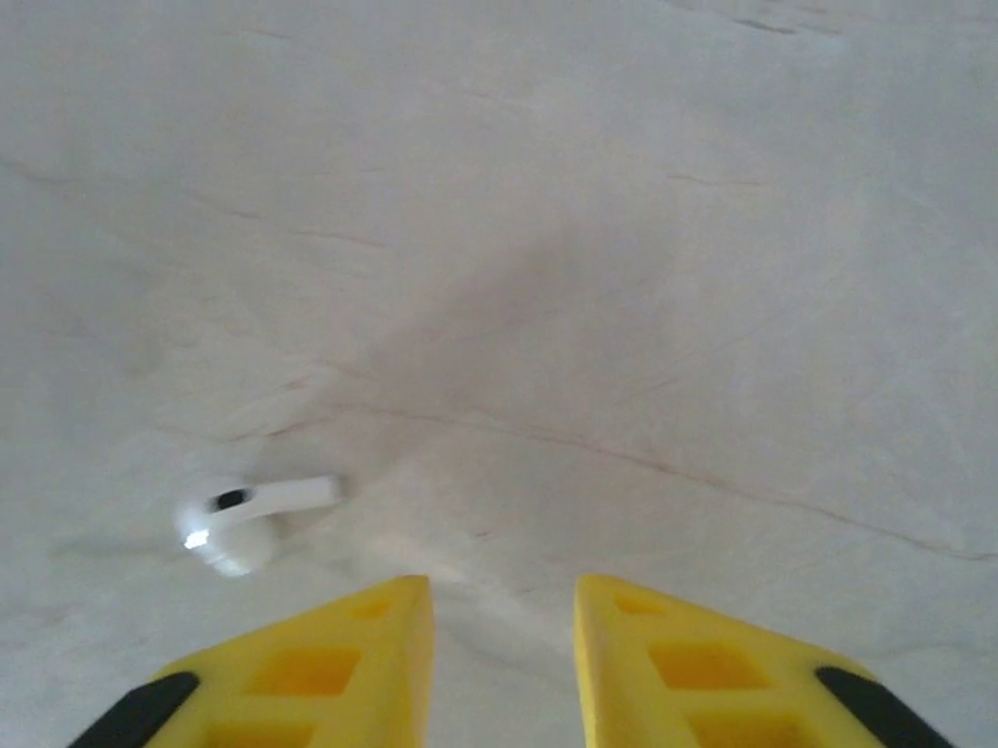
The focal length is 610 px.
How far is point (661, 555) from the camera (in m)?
0.122
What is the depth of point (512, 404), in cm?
12.2
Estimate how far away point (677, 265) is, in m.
0.113
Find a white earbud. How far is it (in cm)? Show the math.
Location: (223, 522)
Opposite edges: (257, 484), (258, 565)
Size in the image = sqrt((258 - 257)^2 + (565 - 484)^2) = 81 px
Physical size: about 1.9 cm
Distance from the camera = focal length * physical size / size in the image = 610 * 1.9 / 81 = 14.3 cm
